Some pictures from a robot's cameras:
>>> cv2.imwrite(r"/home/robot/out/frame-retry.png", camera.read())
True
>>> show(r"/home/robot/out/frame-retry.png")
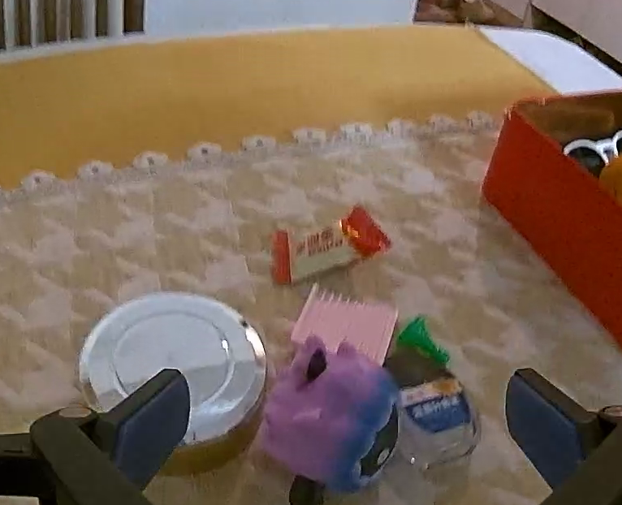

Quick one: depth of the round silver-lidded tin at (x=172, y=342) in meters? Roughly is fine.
0.24

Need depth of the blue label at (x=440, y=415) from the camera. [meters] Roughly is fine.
0.23

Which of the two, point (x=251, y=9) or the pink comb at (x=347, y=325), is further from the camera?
point (x=251, y=9)

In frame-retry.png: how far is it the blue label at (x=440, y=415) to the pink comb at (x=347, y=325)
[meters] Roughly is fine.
0.06

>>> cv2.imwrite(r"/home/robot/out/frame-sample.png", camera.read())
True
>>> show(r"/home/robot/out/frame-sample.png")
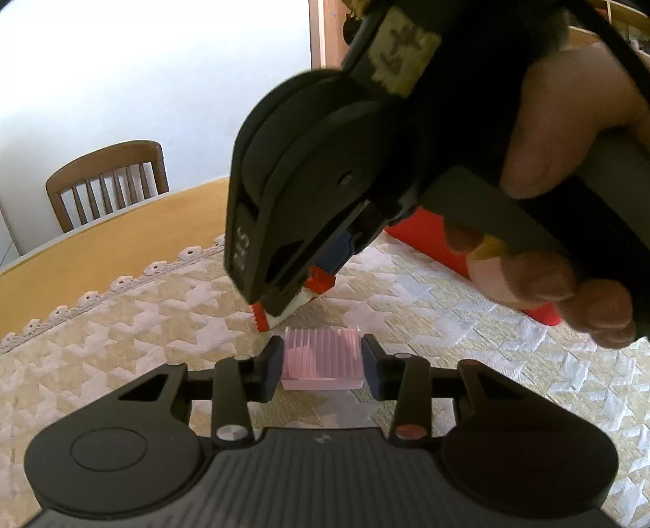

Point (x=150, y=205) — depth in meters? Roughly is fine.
0.34

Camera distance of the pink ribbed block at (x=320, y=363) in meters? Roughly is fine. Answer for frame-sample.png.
0.14

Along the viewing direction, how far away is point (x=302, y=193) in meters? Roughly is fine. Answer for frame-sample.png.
0.07

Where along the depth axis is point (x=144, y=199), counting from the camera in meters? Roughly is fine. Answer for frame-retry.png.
0.33

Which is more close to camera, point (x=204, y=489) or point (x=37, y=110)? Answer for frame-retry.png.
point (x=204, y=489)

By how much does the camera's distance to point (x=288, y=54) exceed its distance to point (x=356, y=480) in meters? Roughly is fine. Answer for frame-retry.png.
0.28

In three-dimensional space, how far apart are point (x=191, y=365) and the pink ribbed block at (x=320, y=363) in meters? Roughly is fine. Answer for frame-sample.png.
0.08

